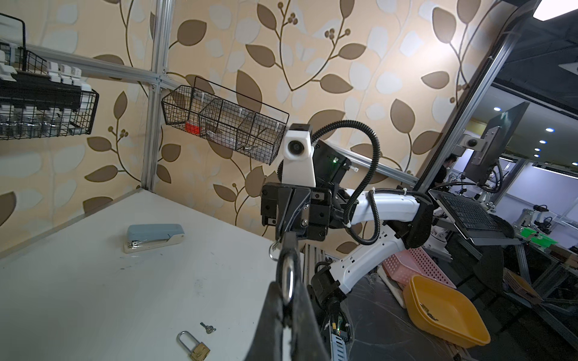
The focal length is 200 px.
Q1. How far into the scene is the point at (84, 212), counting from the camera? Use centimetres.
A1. Around 64.3 centimetres.

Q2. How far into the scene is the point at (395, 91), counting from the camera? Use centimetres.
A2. Around 66.8 centimetres.

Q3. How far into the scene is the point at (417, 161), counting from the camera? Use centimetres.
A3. Around 72.6 centimetres.

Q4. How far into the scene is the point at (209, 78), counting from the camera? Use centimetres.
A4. Around 72.6 centimetres.

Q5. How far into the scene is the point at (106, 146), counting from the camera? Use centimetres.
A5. Around 64.7 centimetres.

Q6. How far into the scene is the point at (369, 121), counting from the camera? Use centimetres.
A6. Around 70.3 centimetres.

